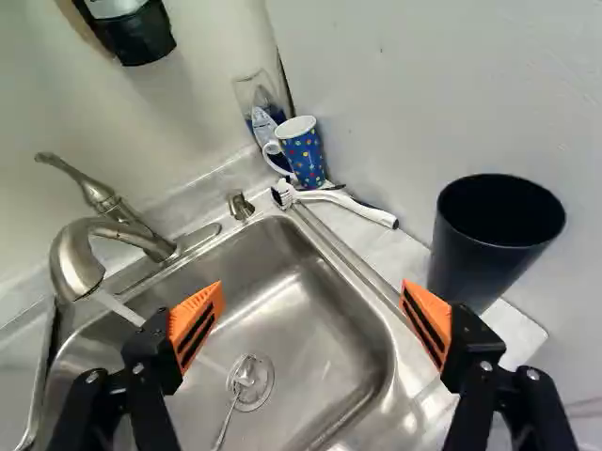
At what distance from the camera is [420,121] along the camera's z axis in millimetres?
255

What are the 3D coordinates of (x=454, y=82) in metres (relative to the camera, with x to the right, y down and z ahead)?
(0.132, -0.139, 0.202)

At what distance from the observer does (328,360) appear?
0.48 meters

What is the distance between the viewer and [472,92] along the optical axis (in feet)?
0.64

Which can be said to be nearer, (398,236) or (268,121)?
(398,236)

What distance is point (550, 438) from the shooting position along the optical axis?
0.243 feet

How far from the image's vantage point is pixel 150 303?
490 mm

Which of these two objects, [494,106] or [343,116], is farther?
[343,116]

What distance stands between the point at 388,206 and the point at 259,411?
487mm

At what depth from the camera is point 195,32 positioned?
400 mm

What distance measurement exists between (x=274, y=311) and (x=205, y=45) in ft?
1.95

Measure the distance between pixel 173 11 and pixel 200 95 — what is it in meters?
0.13

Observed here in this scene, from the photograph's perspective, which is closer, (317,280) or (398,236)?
(398,236)

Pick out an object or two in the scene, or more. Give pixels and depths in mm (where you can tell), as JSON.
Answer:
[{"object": "clear glass", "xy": [256, 95]}, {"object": "faucet", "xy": [77, 259], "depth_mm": 249}, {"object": "dark tumbler", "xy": [489, 236], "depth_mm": 234}, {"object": "sink", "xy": [321, 324], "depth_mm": 531}, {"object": "brush", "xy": [348, 202], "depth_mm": 447}, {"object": "drain", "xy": [250, 383], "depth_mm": 497}]

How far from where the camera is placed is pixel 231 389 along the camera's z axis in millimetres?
497

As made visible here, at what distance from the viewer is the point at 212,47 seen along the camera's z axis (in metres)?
0.43

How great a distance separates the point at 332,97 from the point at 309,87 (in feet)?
0.24

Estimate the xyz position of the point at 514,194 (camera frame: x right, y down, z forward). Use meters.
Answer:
(0.186, -0.037, 0.201)
